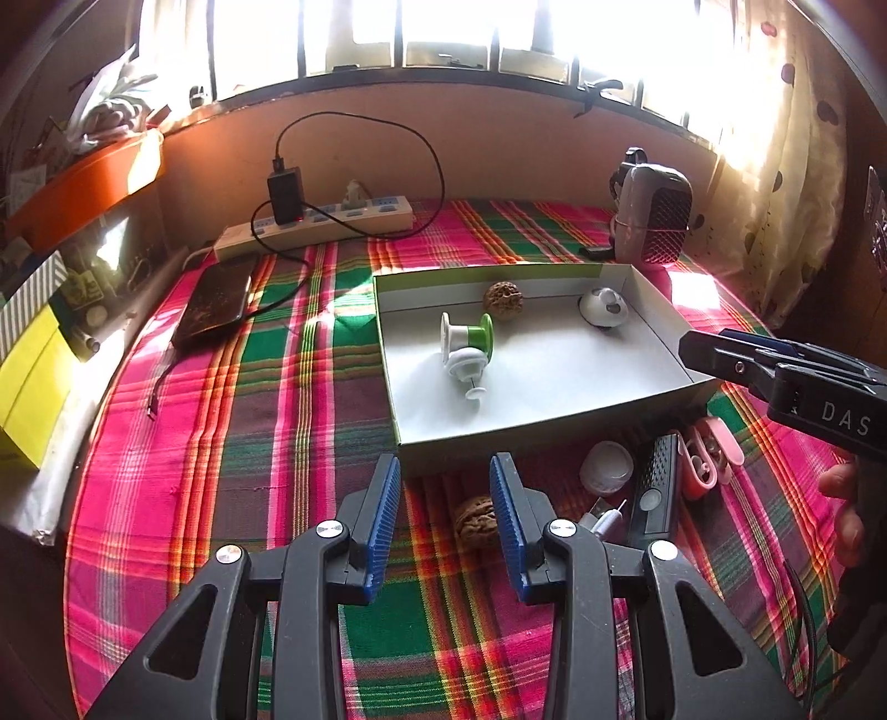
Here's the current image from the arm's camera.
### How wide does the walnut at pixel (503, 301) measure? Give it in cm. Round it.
3 centimetres

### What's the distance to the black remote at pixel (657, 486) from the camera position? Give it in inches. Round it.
6 inches

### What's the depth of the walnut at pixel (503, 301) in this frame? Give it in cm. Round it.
25 centimetres

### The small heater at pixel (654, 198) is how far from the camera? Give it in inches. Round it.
11 inches

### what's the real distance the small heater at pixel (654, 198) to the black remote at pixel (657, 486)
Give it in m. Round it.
0.30 metres

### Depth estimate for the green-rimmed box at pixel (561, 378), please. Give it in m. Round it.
0.22 metres

